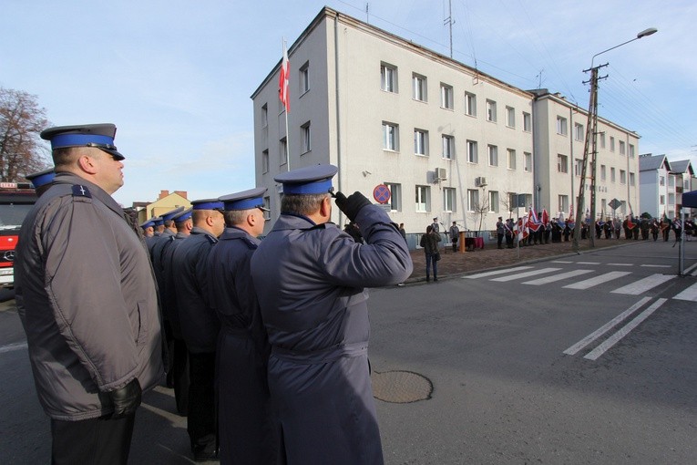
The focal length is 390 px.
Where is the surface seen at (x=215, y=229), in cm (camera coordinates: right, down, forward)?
(-127, -3, 369)

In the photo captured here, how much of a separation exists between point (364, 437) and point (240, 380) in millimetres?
1004

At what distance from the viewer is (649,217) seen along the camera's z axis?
38562 millimetres

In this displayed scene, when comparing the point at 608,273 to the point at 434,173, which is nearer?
the point at 608,273

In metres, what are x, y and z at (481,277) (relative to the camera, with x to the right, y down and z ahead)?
(4.12, 1.40, 11.98)

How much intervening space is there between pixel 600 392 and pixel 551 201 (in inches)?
1200

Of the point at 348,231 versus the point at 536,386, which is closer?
the point at 536,386

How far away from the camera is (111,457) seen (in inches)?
72.1

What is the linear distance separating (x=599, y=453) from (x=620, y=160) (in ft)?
162

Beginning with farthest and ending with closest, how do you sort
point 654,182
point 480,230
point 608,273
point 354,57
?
point 654,182 > point 480,230 > point 354,57 > point 608,273

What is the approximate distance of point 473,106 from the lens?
2548 cm

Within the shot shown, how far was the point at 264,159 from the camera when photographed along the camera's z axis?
26.8 m

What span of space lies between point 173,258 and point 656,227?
34.6 meters

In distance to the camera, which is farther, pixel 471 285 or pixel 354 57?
pixel 354 57

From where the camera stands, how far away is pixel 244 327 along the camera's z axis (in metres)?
2.56

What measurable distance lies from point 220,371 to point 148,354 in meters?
0.73

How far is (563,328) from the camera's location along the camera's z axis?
606 cm

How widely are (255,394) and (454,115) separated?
2401cm

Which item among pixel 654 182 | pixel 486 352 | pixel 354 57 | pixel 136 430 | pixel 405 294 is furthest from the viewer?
pixel 654 182

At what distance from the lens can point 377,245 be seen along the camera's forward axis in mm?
1847

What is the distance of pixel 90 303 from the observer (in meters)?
1.64

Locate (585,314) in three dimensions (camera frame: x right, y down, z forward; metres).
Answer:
(4.26, 1.47, 6.95)

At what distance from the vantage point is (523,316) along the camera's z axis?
269 inches
